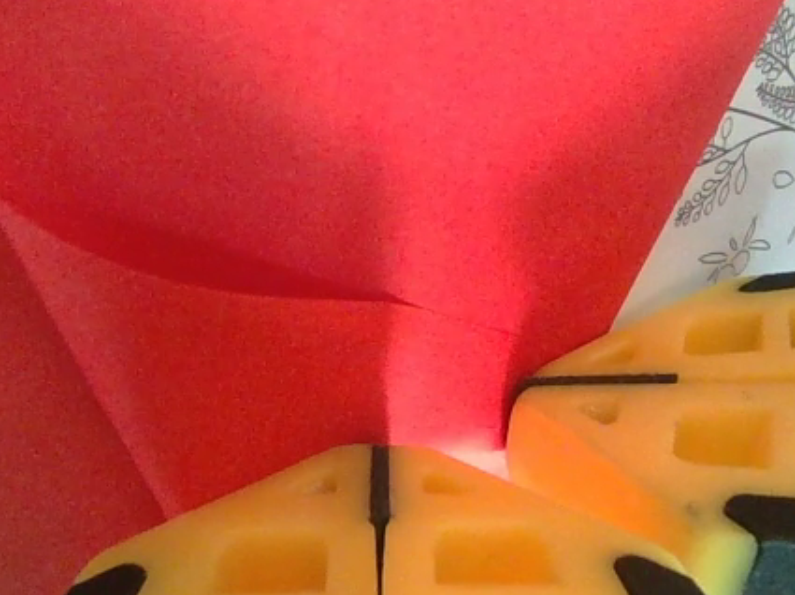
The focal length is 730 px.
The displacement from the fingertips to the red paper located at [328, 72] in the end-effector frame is 0.5 cm to the left, 5.3 cm up and 0.0 cm forward.
